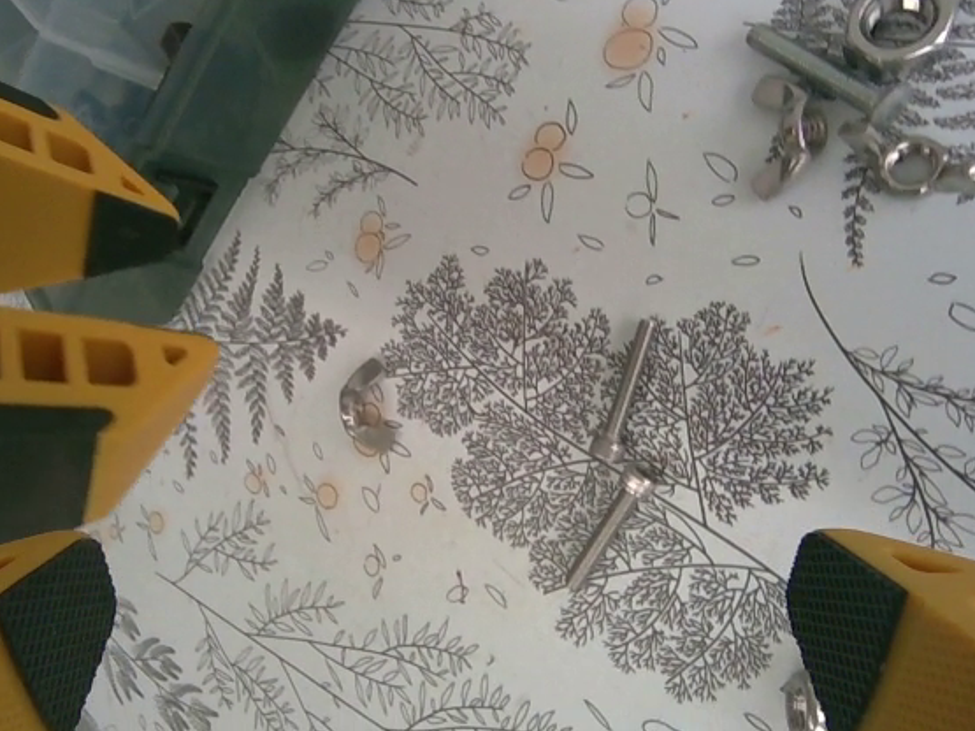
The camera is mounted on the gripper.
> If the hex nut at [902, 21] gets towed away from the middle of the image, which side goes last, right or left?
Left.
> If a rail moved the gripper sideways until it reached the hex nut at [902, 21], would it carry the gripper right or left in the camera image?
Right.
